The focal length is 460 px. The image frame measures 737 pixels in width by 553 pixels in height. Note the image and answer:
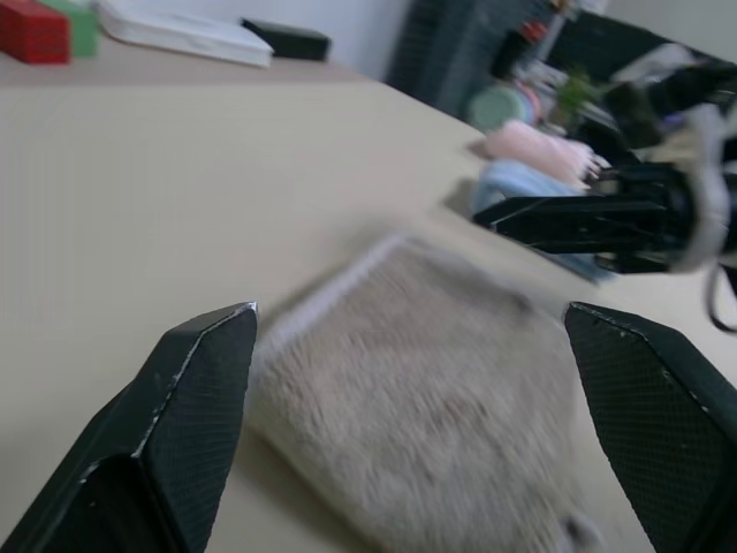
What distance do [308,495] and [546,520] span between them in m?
0.07

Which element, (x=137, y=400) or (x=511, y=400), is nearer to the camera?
(x=137, y=400)

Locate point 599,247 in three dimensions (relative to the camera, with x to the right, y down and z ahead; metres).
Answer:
(0.113, -0.015, 0.219)

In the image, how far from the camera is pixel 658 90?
0.714ft

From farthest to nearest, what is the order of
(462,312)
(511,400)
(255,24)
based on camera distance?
1. (255,24)
2. (462,312)
3. (511,400)

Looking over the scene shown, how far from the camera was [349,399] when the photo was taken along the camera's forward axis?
149 mm

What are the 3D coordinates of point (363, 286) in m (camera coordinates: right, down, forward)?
(-0.002, 0.004, 0.202)

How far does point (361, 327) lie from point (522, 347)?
3.14 inches

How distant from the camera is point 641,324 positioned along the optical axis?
7.8cm

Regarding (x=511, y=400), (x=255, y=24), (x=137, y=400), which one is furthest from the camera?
(x=255, y=24)

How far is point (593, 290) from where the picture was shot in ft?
1.24

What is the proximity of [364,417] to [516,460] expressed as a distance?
0.172 feet

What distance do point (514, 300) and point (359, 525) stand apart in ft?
0.49

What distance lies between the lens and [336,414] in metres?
0.14

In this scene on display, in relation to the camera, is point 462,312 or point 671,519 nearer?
point 671,519

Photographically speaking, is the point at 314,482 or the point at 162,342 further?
the point at 314,482

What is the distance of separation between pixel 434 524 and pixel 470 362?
0.07 m

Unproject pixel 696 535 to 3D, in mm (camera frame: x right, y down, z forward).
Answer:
(45, 36, 62)

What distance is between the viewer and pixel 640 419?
73mm

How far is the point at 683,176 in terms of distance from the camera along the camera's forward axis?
22.1 centimetres

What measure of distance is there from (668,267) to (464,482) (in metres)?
0.17

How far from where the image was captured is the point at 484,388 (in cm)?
17.0

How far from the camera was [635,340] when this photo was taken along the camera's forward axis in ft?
0.25
